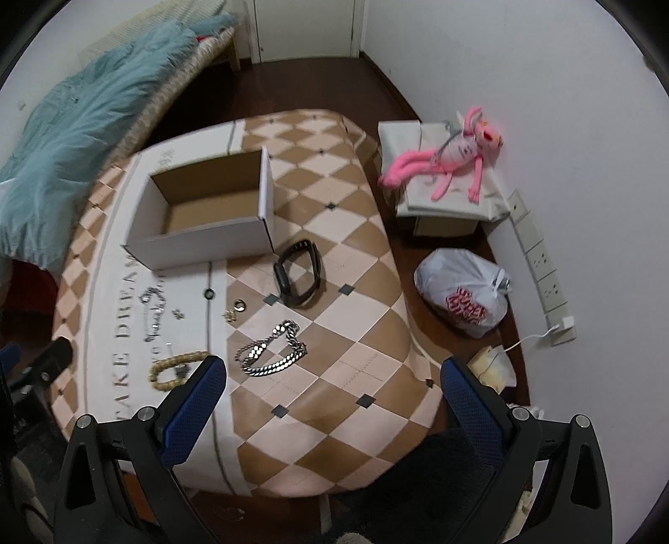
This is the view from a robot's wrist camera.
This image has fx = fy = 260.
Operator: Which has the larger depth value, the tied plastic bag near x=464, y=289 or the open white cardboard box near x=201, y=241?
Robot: the tied plastic bag
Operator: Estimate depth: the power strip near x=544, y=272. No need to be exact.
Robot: 0.50 m
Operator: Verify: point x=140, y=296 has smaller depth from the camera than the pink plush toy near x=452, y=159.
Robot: yes
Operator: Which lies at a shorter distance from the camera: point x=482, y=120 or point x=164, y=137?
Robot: point x=482, y=120
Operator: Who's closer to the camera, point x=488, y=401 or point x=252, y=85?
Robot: point x=488, y=401
